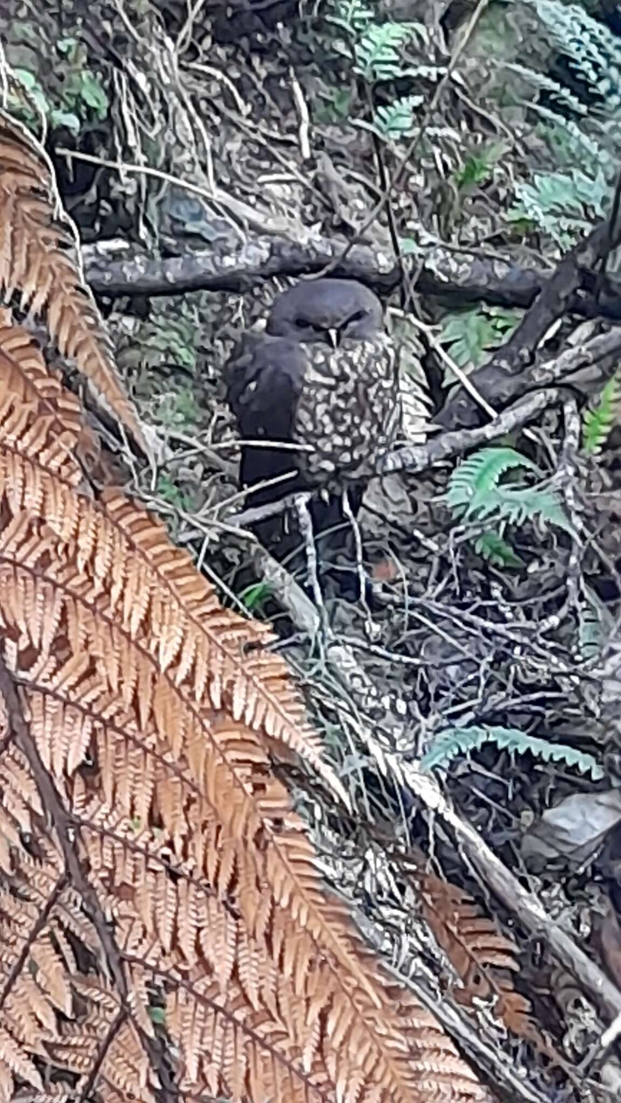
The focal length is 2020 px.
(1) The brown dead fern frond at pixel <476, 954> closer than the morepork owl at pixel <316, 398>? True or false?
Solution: true
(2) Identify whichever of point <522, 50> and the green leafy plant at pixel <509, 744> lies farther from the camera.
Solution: point <522, 50>
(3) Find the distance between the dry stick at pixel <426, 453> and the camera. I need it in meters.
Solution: 2.009
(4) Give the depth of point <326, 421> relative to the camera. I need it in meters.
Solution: 2.051
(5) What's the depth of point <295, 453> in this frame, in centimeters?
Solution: 204.8
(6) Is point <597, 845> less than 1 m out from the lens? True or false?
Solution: false
